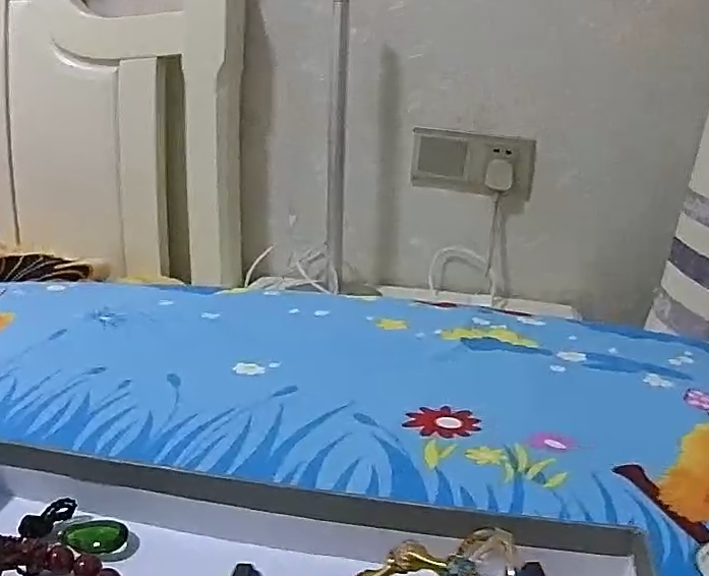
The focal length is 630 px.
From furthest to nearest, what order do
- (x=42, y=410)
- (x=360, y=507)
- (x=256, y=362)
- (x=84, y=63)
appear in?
(x=84, y=63), (x=256, y=362), (x=42, y=410), (x=360, y=507)

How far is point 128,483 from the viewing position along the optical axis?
0.777 ft

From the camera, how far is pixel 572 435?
319mm

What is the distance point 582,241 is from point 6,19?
40.72 inches

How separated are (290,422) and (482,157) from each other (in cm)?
66.2

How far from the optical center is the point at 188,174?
3.065ft

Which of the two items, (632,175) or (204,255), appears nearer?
(632,175)

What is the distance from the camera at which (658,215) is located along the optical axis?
0.859 m

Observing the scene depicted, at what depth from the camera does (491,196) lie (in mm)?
910

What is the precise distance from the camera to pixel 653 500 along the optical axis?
0.266m

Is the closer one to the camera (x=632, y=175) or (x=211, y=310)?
(x=211, y=310)

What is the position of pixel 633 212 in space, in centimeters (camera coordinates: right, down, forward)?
(40.6, -12.7, 86.8)

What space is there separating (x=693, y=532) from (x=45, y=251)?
3.624 ft

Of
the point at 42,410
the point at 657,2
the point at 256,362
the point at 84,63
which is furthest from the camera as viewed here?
the point at 84,63

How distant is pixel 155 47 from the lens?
88.2cm

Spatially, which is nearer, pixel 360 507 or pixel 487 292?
pixel 360 507

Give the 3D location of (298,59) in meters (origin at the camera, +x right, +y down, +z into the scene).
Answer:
(-0.085, -0.348, 0.905)

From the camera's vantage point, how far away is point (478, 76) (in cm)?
85.9

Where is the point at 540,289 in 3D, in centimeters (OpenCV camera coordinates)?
(28.3, -0.4, 93.6)

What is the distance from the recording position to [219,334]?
429 mm

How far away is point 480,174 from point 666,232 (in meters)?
0.293

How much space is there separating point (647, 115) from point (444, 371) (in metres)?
0.649

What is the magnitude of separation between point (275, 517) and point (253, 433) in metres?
0.094
